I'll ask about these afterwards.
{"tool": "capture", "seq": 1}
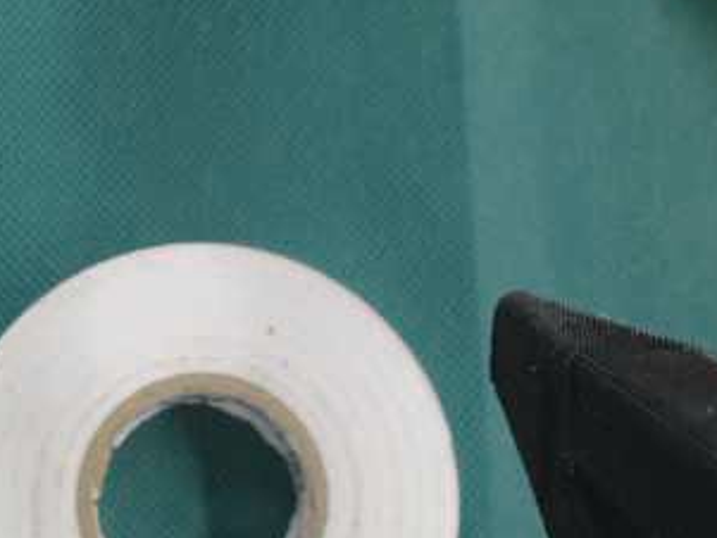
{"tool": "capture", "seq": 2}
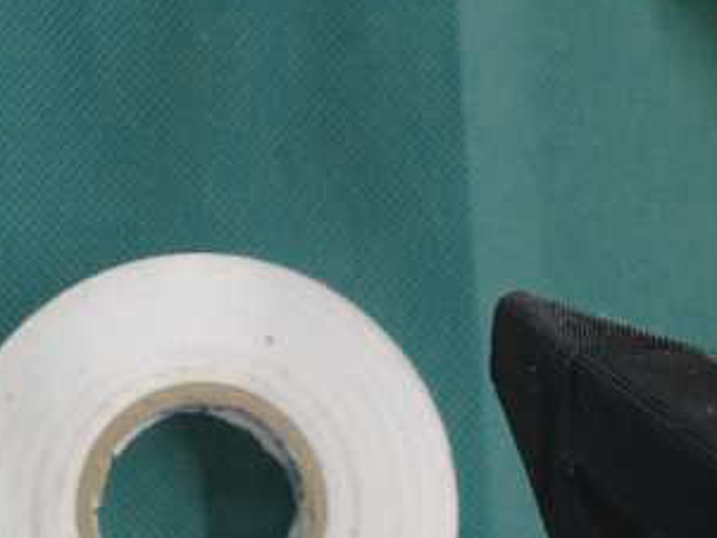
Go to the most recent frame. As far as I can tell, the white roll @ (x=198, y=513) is 9 in from the camera.
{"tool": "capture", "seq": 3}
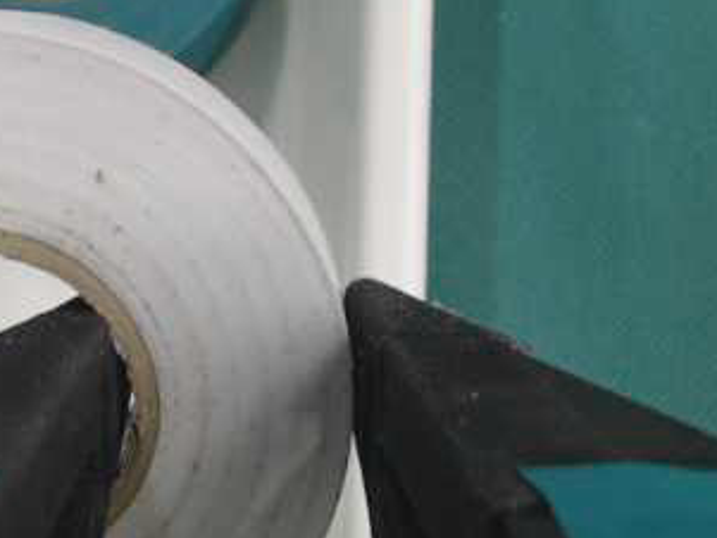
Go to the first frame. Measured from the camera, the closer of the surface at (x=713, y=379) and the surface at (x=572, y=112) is the surface at (x=713, y=379).
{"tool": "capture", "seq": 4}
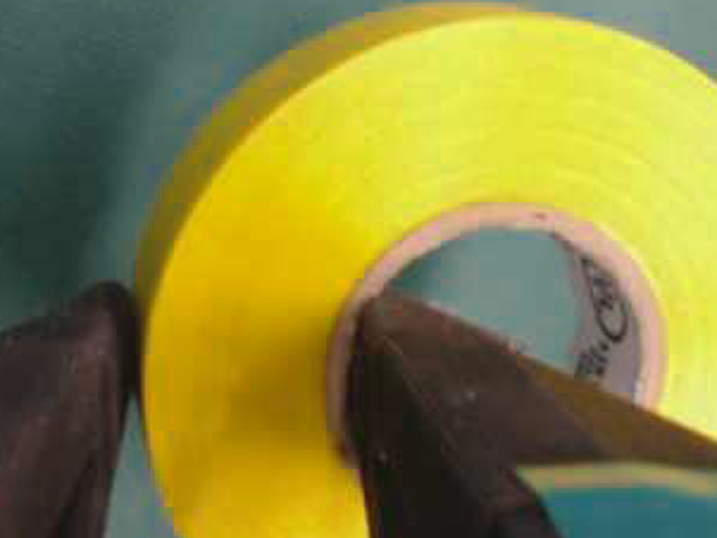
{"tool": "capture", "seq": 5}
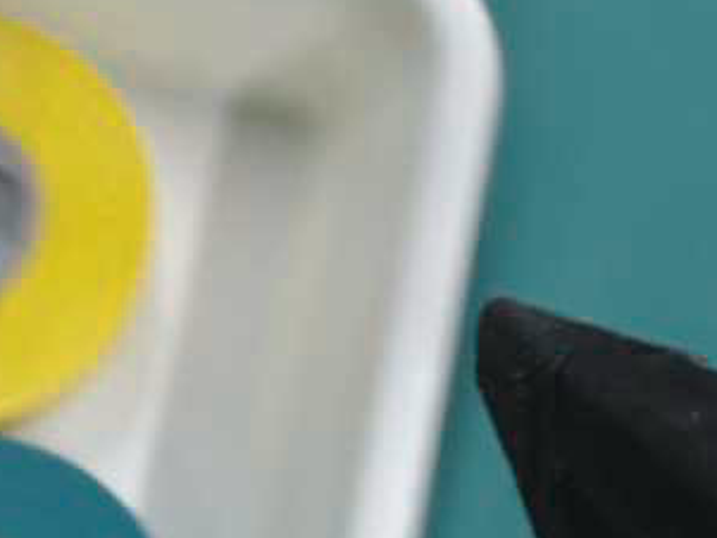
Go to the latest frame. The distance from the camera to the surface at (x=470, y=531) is 11 in.
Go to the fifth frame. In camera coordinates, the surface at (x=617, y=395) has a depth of 5 in.
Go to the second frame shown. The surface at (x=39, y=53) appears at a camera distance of 10 in.
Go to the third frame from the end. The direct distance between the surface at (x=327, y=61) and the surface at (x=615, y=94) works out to 2 in.
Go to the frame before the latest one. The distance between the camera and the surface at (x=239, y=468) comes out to 6 in.
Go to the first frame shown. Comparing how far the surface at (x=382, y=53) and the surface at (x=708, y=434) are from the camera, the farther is the surface at (x=382, y=53).
